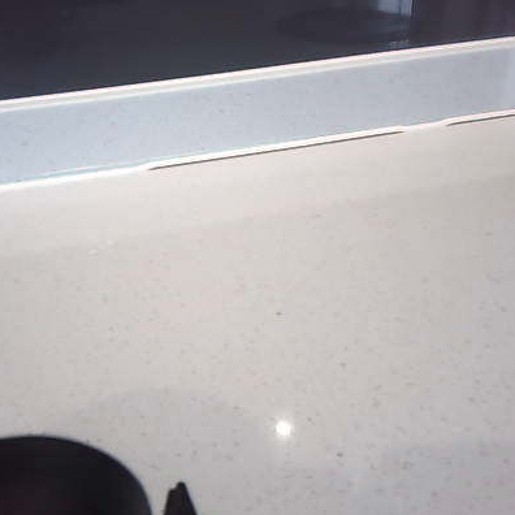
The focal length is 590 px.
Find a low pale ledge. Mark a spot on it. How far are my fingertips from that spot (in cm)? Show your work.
Where the fingertips would meet: at (153, 509), depth ≈ 9.6 cm
Low pale ledge: at (176, 125), depth ≈ 41.5 cm
Ahead = object depth − fingertip depth = 41.5 − 9.6 = 31.9 cm
Right of the fingertips ≈ -1.4 cm
Down from the fingertips ≈ -14.5 cm
Distance = √(ahead² + right² + down²) = √(31.9² + (-1.4)² + (-14.5)²) = 35.1 cm
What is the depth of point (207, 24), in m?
0.405
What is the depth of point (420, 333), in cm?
25.3
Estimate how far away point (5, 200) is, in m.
0.395
